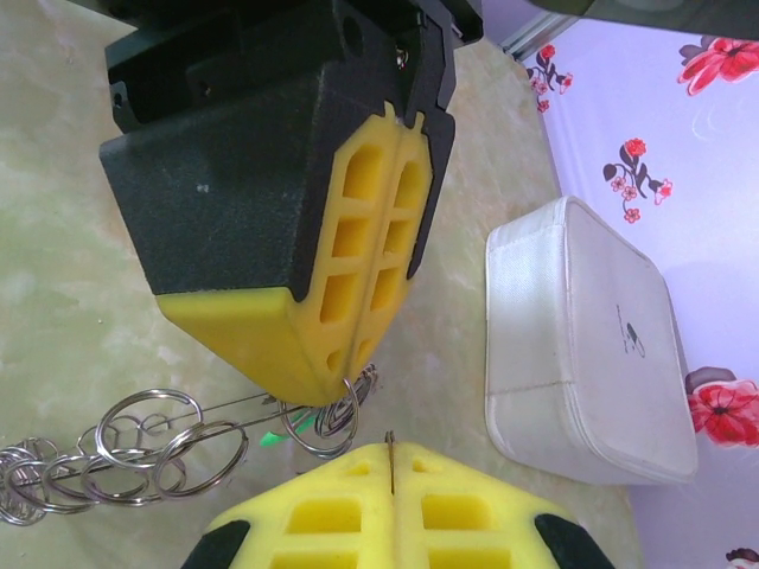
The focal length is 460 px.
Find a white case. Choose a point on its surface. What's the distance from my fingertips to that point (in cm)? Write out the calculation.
Where the fingertips would meet: at (391, 466), depth ~ 9.3 cm
White case: at (586, 403), depth ~ 36.6 cm
Ahead = object depth - fingertip depth = 36.6 - 9.3 = 27.3 cm
Right of the fingertips ~ 16.0 cm
Down from the fingertips ~ 5.8 cm
Distance = sqrt(ahead**2 + right**2 + down**2) = sqrt(27.3**2 + 16.0**2 + 5.8**2) = 32.2 cm
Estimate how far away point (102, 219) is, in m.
0.260
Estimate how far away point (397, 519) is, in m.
0.063
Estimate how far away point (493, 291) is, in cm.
46.5
